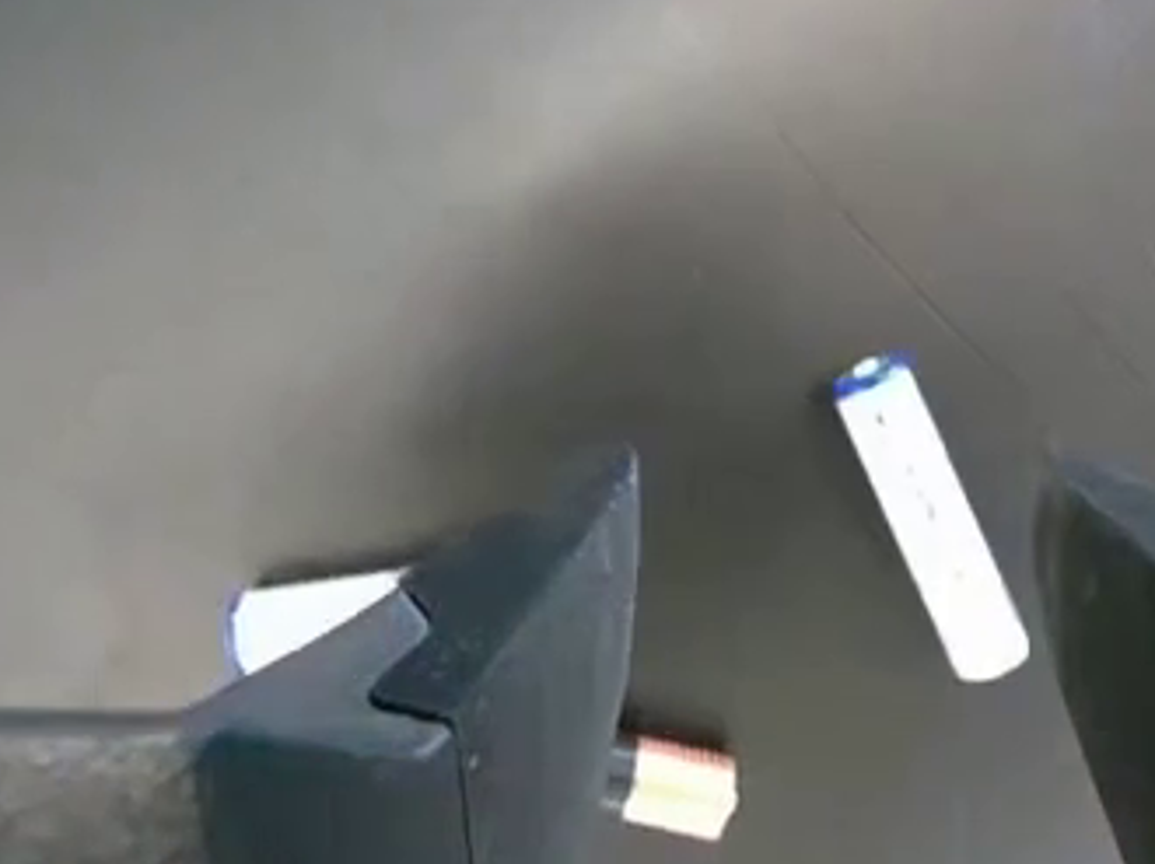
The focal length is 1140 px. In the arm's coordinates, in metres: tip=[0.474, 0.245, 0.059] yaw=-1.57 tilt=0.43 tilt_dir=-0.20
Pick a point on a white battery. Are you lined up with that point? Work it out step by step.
White battery: pixel (880, 400)
Spot straight below the gripper: (776, 473)
Gap right in the image ≈ 0.014 m
Gap up in the image ≈ 0.010 m
Image right, in the arm's axes = (cos(yaw), sin(yaw)) = (cos(-1.57), sin(-1.57)) = (0.001, -1.000)
Image up, in the arm's axes = (-sin(yaw), cos(yaw)) = (1.000, 0.001)
Move = gap right × image right + gap up × image up = 0.014 × (0.001, -1.000) + 0.010 × (1.000, 0.001) = (0.010, -0.014) m
Target = tip + move = (0.474, 0.245) + (0.010, -0.014) = (0.484, 0.231) m
Length of the move = √(0.010² + (-0.014)²) = 0.017 m
Lined up (within 0.02 m)? 0.017 < 0.02, so yes
